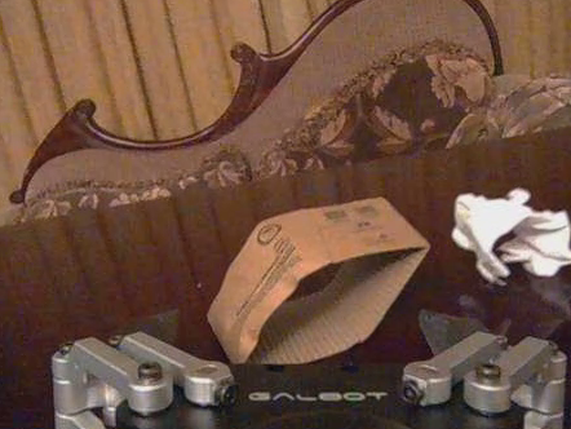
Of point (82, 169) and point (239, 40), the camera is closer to point (82, 169).
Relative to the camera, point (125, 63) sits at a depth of 2.11m.
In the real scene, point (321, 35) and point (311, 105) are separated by 0.23m, point to point.
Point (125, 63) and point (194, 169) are 0.88m apart.
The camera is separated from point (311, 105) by 1.55m.
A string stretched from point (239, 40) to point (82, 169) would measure 0.85m.
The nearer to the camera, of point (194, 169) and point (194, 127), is point (194, 169).
